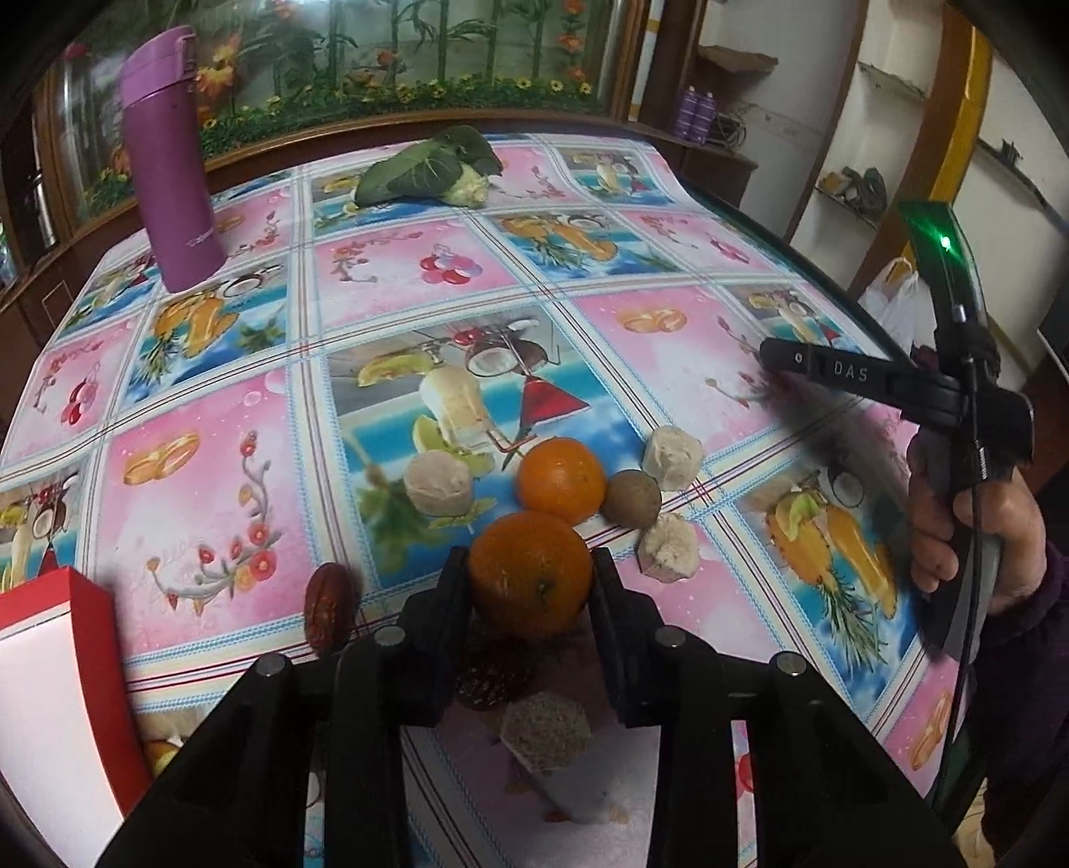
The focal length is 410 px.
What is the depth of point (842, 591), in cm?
14.2
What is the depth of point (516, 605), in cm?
9.5
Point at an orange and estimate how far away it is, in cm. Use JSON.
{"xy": [528, 590], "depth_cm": 9.4}
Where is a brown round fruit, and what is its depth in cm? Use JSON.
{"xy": [632, 497], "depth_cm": 14.0}
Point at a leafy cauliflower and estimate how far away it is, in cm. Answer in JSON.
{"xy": [427, 170], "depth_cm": 29.4}
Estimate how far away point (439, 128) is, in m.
0.862
